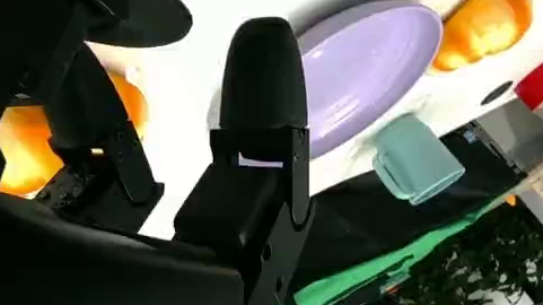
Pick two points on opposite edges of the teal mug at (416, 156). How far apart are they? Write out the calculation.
Physical size ≈ 8.3 cm
Edge pixels: (385, 184), (437, 139)
Size in pixels = sqrt((437 - 385)^2 + (184 - 139)^2) = 69 px
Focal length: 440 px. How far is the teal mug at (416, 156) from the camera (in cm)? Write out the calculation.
Depth = focal length * physical size / size in pixels = 440 * 8.3 / 69 = 52.9 cm
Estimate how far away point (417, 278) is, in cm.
419.6
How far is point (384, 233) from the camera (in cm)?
101.2
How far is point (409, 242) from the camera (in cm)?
102.3
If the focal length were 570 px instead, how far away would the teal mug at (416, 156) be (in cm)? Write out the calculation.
Depth = focal length * physical size / size in pixels = 570 * 8.3 / 69 = 68.6 cm
